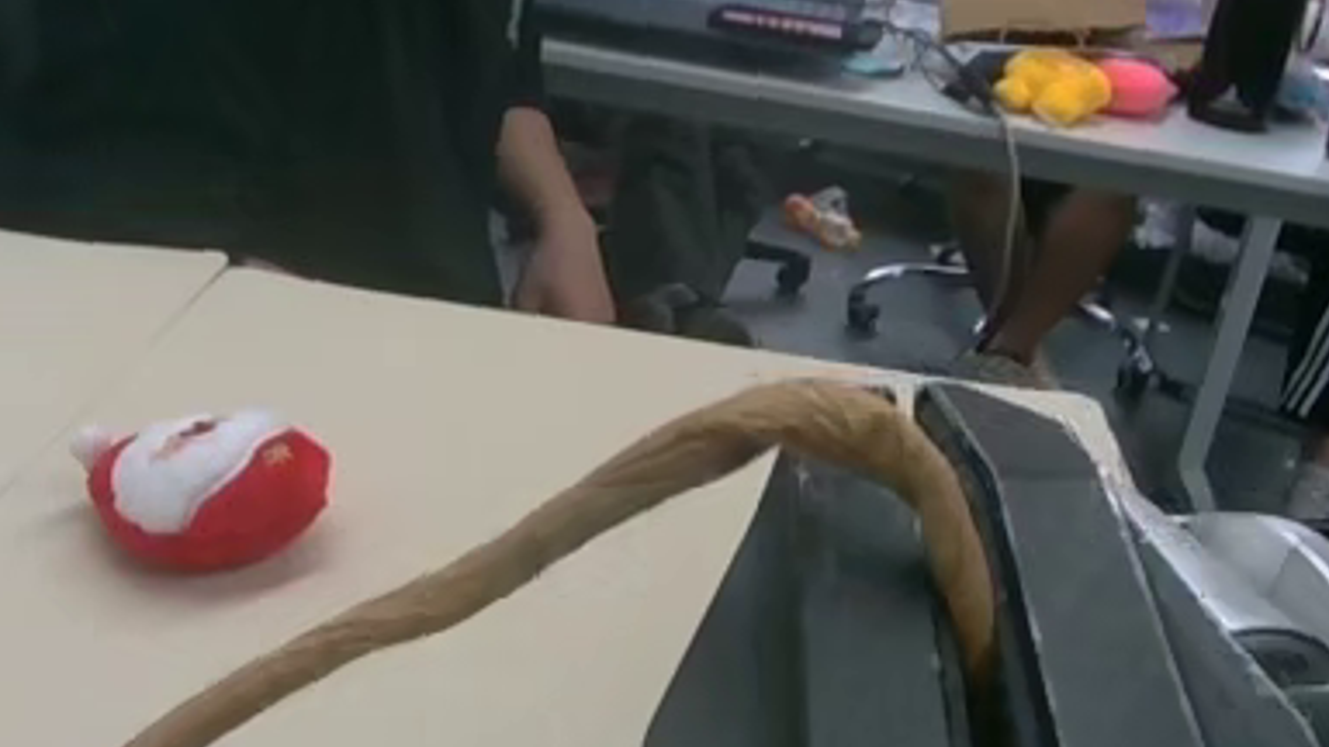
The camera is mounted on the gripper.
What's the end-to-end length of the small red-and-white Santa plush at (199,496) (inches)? 3.0 inches.
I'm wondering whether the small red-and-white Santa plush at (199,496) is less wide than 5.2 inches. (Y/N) Y.
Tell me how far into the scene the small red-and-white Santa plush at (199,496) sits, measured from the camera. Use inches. 18.6 inches.
